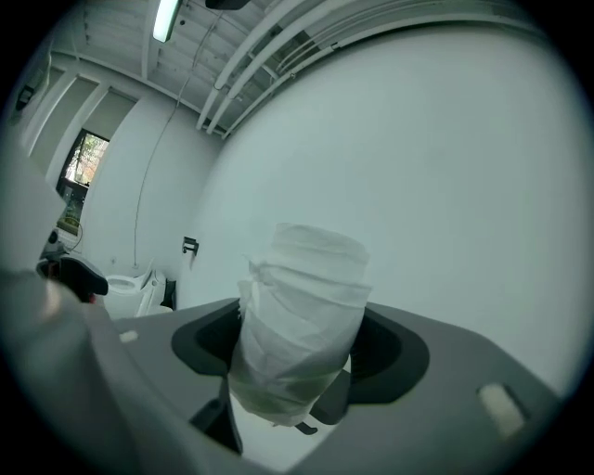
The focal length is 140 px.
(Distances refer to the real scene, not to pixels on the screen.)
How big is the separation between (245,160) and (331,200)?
0.70 m

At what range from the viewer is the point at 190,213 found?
170.4 cm

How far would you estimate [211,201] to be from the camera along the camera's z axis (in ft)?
3.34

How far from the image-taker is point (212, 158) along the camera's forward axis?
183.0 centimetres

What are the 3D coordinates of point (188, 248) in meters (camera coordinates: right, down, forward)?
(-0.846, 0.104, 0.931)

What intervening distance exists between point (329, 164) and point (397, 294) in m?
0.29

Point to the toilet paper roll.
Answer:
(302, 326)

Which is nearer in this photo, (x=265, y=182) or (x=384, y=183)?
(x=384, y=183)

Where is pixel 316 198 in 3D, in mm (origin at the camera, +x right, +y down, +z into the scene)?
(42, -78, 300)

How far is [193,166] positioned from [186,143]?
391 mm

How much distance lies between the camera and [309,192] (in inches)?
12.57

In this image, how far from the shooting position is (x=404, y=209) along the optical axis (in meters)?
0.18

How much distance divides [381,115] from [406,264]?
0.34 meters

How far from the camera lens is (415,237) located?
0.16 meters

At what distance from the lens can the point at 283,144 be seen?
0.49 metres

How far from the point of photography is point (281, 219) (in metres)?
0.36

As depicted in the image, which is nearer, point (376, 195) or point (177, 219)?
point (376, 195)

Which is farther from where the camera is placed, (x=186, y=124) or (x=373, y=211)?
(x=186, y=124)
